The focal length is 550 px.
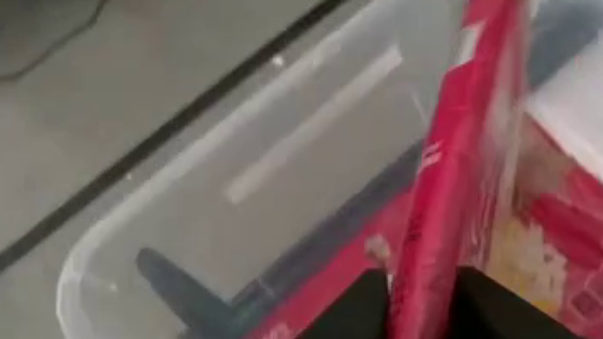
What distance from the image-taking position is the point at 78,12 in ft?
7.970

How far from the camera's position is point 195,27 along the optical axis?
2113 millimetres

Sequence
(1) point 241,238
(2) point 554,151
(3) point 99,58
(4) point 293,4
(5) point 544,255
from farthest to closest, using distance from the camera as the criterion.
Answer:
(3) point 99,58 > (4) point 293,4 > (1) point 241,238 > (2) point 554,151 > (5) point 544,255

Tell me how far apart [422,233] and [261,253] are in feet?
0.681

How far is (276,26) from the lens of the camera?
1964 mm

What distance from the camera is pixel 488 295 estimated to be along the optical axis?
8.7 centimetres

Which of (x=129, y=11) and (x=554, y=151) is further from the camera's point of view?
(x=129, y=11)

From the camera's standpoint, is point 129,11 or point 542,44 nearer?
point 542,44

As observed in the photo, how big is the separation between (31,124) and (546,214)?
2.218 metres

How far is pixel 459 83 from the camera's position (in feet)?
0.368

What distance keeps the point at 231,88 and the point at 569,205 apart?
171.1 cm

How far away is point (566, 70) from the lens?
0.248 meters

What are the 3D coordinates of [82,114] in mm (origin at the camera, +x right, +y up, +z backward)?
(-772, 191, -2081)

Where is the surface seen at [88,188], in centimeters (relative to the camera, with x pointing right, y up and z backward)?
(-68.0, -6.7, -187.1)

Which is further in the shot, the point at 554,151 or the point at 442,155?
the point at 554,151

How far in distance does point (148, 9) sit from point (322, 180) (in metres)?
2.170

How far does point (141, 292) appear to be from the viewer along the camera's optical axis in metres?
0.257

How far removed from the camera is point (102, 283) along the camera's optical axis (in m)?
0.249

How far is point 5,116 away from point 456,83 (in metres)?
2.418

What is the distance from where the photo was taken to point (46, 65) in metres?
2.315

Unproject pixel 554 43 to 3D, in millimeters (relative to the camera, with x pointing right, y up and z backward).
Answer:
(118, 59, -248)

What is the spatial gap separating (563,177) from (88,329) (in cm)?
21.4

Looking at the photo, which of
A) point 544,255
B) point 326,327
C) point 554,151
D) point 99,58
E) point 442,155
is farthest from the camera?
point 99,58
